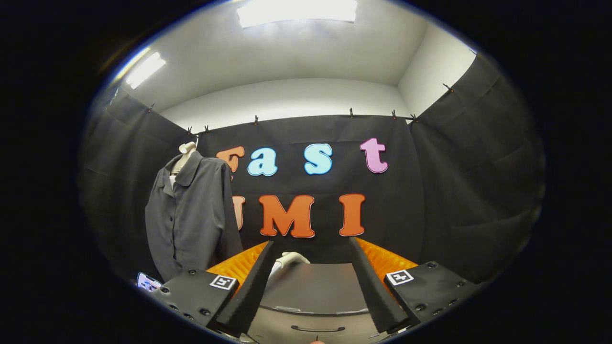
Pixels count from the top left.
depth at the pale steamer at 289,260 (millimeters): 430
the dark tabletop at 315,286 camera depth (millimeters): 337
the dark shirt at 191,215 depth (from camera) (millimeters): 373
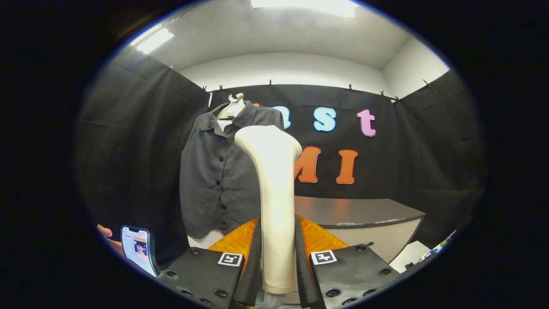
depth at the hanging shirt at 217,171 (millimeters): 513
point 255,238 camera depth (millimeters): 92
point 208,213 depth (from camera) (millimeters): 472
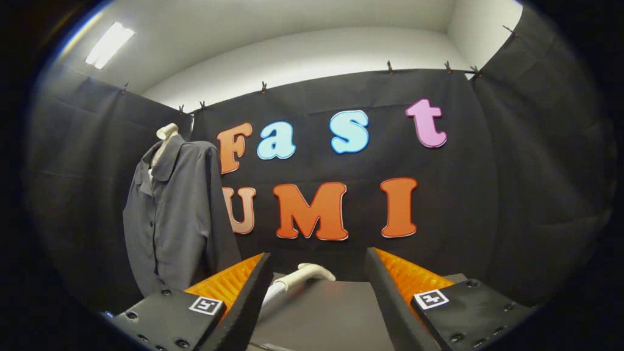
depth at point 156,180 (millimeters): 433
point 378,309 camera depth (millimeters): 306
the grey table at 324,317 depth (from camera) (millimeters): 302
